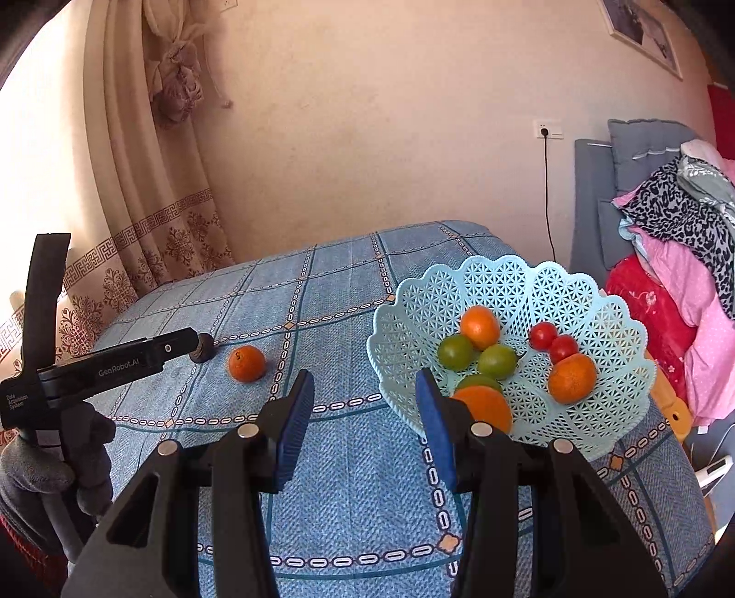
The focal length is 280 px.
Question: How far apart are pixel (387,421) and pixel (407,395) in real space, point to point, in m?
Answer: Approximately 0.045 m.

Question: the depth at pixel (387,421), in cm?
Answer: Around 20.1 cm.

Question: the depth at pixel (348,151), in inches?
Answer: The depth is 39.9 in.

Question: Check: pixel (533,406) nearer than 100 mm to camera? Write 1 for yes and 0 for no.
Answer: 0

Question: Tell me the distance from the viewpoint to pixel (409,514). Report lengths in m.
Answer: The depth is 0.136 m.

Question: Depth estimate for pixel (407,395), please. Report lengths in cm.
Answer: 17.1 cm.

